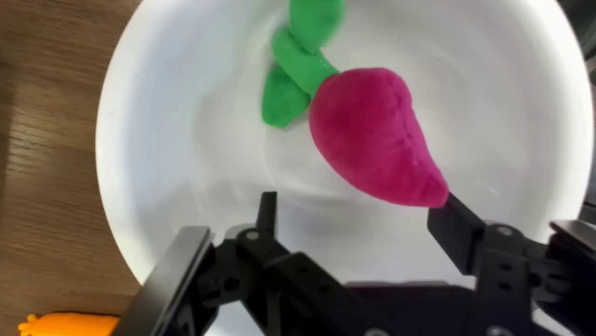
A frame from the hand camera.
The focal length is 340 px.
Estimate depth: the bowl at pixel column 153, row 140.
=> 18.2 centimeters
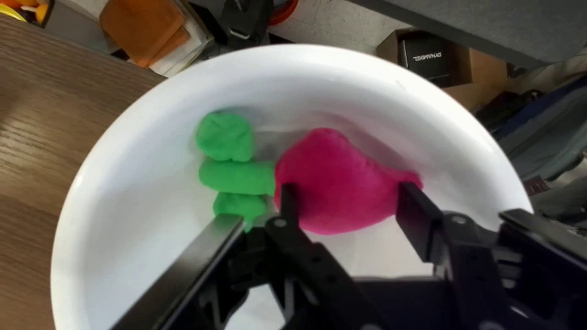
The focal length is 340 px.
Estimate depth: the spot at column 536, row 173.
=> 66.7 centimeters
